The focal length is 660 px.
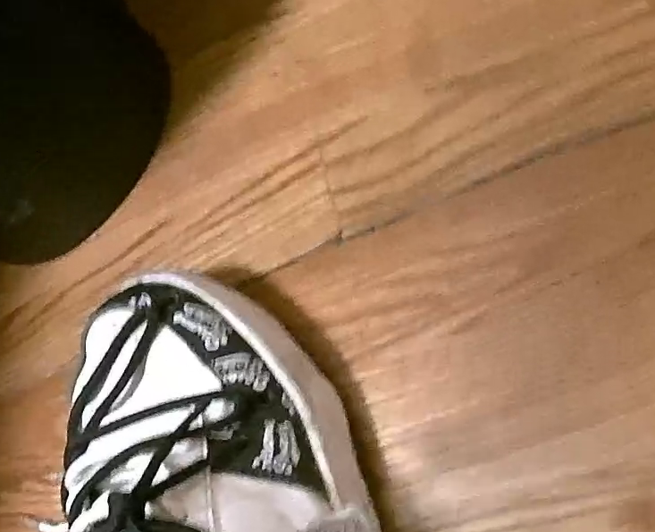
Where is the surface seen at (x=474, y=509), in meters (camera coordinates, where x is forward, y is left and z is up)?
(0.235, -0.058, -0.088)

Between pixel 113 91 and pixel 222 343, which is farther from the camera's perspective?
pixel 113 91

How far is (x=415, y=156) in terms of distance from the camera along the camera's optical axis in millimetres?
311

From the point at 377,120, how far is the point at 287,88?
0.07m

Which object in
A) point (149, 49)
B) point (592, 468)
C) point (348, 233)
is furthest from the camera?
point (149, 49)

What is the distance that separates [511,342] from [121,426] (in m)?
0.15

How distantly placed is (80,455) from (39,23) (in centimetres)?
22.1

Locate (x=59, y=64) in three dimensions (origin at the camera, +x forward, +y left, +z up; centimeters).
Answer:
(32.5, 13.6, 11.3)

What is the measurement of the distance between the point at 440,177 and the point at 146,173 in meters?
0.19

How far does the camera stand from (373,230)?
1.001 ft

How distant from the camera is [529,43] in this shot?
0.31 meters

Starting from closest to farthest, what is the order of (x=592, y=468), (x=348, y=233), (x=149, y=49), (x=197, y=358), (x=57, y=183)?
(x=592, y=468), (x=197, y=358), (x=348, y=233), (x=57, y=183), (x=149, y=49)

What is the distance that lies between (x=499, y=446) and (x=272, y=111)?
0.22m

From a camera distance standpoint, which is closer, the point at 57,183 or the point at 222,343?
the point at 222,343

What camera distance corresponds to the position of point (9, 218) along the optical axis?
35.4cm

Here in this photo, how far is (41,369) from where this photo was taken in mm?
379

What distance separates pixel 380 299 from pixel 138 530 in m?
0.15

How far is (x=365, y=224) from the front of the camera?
308 mm

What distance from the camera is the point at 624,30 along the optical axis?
284 mm

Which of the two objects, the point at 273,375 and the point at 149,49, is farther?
the point at 149,49

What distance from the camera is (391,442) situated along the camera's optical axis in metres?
0.26

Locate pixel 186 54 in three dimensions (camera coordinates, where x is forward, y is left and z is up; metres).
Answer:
(0.429, 0.089, 0.146)

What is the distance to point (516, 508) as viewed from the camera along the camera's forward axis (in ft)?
0.75
